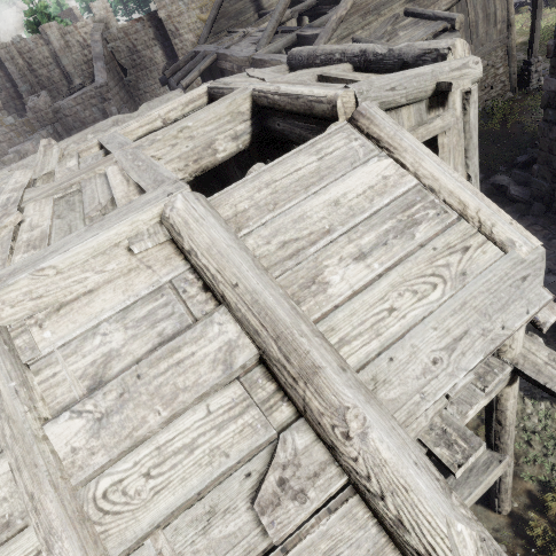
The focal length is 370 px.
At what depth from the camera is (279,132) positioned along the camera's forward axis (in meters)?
6.00

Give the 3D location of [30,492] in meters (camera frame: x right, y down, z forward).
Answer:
(-1.82, 1.58, 2.74)

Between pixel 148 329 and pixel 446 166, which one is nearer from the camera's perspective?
pixel 148 329

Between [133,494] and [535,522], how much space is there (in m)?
8.47

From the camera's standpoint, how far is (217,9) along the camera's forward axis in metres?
22.1

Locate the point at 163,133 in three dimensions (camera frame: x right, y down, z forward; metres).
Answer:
(-1.80, -2.27, 5.80)

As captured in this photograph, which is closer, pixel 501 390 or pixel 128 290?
pixel 128 290

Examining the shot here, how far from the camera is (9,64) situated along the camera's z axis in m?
32.7

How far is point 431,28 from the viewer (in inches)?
458

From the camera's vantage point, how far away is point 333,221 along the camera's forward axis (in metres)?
3.78

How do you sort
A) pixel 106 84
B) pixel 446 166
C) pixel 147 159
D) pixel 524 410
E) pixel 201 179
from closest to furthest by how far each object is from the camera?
pixel 446 166 → pixel 147 159 → pixel 524 410 → pixel 201 179 → pixel 106 84

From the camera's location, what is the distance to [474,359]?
310 centimetres

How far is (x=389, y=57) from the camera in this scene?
6019 mm

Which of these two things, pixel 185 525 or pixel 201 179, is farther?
pixel 201 179

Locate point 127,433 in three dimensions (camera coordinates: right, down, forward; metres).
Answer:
(-1.18, 1.23, 2.91)

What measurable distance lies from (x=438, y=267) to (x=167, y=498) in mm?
3042

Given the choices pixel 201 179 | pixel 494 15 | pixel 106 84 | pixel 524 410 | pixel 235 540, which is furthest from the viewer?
pixel 106 84

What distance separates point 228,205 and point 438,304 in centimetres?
231

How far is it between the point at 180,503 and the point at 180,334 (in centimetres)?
128

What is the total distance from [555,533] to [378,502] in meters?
7.55

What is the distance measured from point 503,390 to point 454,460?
1.71 meters

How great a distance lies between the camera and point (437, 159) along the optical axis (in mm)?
3962

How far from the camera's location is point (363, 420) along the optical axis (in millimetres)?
2643
